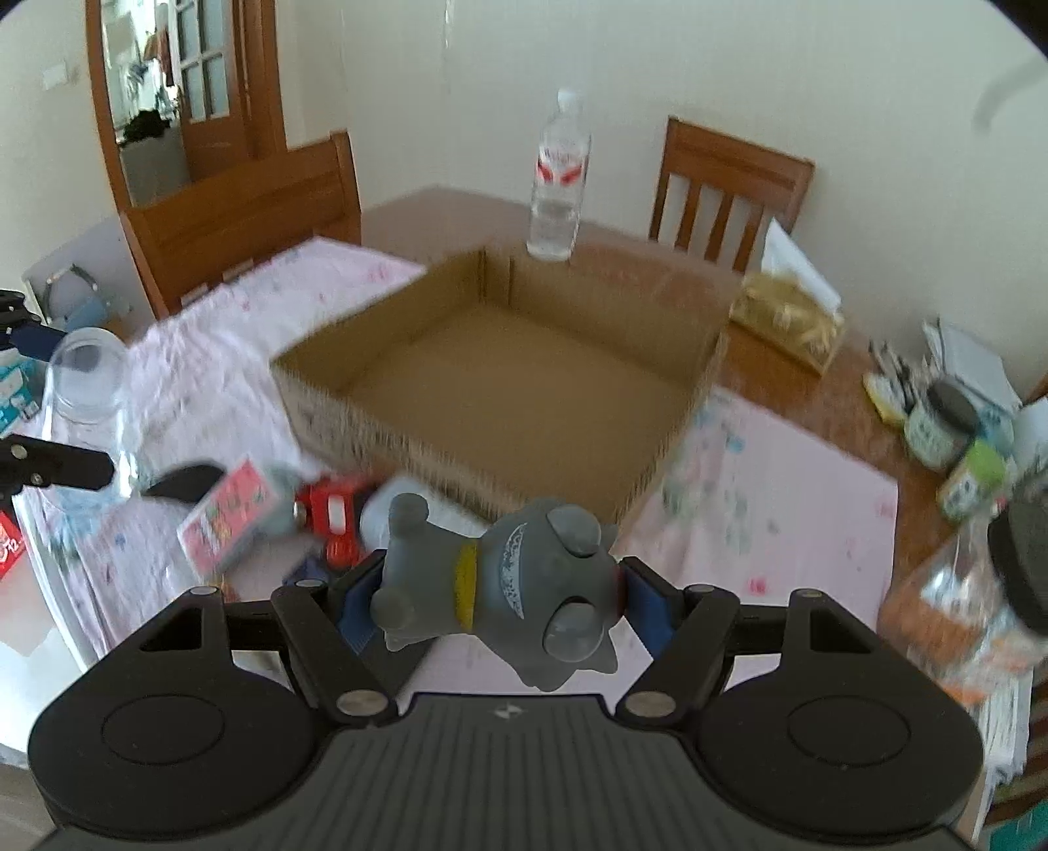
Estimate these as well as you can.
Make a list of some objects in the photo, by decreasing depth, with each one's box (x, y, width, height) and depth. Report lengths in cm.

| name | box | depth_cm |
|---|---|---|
| wooden chair | [649, 117, 166, 156] | 92.5 |
| wooden chair | [122, 131, 239, 187] | 53.9 |
| clear plastic bottle | [527, 89, 64, 172] | 49.2 |
| tissue box | [730, 272, 116, 104] | 46.7 |
| cardboard box | [272, 249, 454, 273] | 39.8 |
| red toy | [294, 474, 85, 96] | 26.9 |

